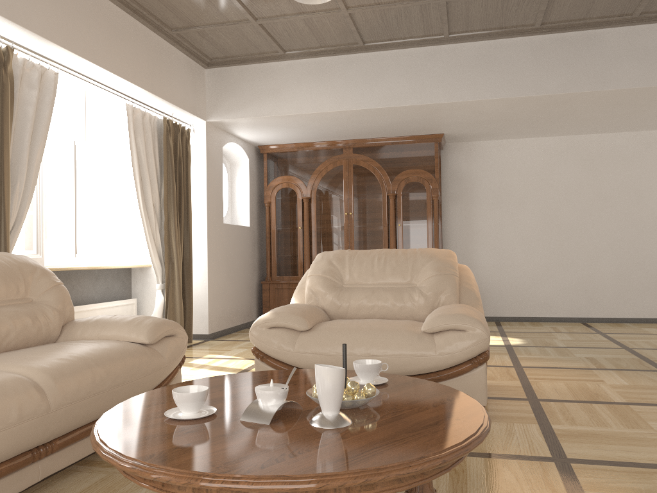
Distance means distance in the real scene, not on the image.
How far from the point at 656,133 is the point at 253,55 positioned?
15.8 feet

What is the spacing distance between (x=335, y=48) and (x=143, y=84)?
188cm

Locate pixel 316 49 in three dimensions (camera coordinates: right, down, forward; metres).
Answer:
(-0.12, -1.94, 5.59)

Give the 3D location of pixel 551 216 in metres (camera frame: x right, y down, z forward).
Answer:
(2.77, -0.37, 7.06)

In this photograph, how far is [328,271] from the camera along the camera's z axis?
3.67 meters

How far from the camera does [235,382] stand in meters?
2.10

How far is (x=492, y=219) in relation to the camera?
723cm

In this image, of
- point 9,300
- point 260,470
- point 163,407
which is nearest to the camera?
point 260,470

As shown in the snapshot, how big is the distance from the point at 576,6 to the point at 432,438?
4.52 m

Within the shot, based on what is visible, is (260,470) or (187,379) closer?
(260,470)

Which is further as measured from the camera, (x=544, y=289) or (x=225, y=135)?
(x=544, y=289)

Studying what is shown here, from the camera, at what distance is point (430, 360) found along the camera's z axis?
2.90 metres

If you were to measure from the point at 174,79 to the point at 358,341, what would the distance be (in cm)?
352

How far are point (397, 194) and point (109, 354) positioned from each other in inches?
196

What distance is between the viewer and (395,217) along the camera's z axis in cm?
702

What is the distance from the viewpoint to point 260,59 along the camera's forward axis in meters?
5.80

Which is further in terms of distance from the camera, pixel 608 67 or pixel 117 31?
pixel 608 67

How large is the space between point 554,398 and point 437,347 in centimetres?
96

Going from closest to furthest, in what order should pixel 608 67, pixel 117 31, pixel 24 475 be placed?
pixel 24 475, pixel 117 31, pixel 608 67

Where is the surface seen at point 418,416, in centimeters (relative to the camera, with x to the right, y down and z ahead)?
(26, 48, 162)

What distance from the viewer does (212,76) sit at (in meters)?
5.99

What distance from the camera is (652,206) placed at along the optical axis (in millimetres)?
6795

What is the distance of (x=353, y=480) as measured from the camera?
1.20m
